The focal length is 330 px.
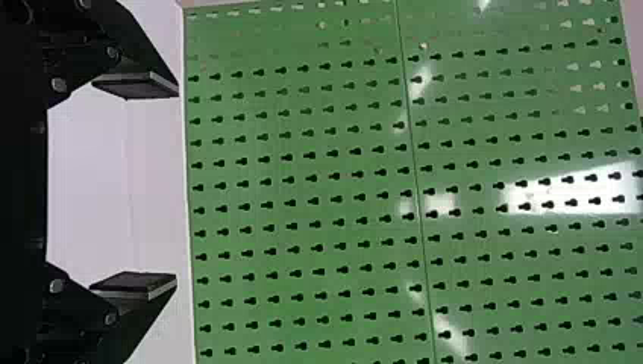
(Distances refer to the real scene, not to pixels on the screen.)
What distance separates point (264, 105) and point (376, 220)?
1.040ft

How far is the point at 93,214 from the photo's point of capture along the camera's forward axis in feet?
1.369

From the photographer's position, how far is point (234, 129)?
0.652m

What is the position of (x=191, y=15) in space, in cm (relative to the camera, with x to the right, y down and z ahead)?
(-27.2, -35.5, 68.6)

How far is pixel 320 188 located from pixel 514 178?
36.7 centimetres

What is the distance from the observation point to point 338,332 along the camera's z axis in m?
0.594

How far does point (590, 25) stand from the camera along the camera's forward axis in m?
0.645

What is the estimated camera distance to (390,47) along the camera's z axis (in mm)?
657

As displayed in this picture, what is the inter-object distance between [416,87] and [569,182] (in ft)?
1.114

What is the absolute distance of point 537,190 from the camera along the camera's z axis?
23.94 inches

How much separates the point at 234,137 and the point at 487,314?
0.566 m

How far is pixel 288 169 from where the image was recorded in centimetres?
63.9

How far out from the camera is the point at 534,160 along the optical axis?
617mm

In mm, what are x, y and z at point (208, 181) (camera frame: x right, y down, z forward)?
(-220, -6, 642)

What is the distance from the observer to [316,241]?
0.621 m

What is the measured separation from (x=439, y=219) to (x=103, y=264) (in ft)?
1.777

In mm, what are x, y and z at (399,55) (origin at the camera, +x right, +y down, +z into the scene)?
(158, -258, 654)

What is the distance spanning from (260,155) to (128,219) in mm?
257
